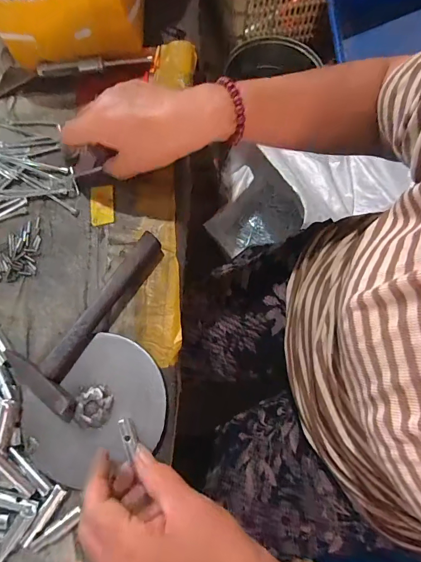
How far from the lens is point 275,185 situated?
1023 millimetres

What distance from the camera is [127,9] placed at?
0.38 meters

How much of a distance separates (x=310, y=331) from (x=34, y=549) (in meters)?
0.33

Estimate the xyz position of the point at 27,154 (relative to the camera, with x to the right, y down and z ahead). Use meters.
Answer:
(-0.206, -0.144, 0.406)

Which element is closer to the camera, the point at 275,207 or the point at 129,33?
the point at 129,33

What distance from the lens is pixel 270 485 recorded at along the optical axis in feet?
1.52

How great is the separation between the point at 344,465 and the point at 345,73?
1.340 feet

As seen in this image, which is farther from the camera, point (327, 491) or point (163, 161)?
point (327, 491)

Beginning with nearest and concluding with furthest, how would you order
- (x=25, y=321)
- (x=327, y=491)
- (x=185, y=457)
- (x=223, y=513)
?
(x=223, y=513) → (x=25, y=321) → (x=327, y=491) → (x=185, y=457)

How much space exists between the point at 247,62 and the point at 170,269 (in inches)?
37.36

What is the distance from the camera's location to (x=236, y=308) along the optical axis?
0.51m

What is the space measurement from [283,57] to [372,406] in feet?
3.56

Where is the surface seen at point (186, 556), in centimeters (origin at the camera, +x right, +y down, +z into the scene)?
(-1.5, 17.7, 24.5)

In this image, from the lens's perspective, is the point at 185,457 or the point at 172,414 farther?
the point at 185,457

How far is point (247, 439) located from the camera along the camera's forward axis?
510 mm

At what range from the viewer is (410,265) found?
26.1 centimetres

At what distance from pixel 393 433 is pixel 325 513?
0.22m

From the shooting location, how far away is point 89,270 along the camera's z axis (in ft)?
1.21

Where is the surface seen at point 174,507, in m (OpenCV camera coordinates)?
(-0.025, 0.159, 0.267)

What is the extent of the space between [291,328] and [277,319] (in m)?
0.05

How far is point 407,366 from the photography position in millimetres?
271

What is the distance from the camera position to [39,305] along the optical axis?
0.36 meters

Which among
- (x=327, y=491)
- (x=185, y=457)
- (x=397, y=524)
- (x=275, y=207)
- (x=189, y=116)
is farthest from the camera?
(x=275, y=207)
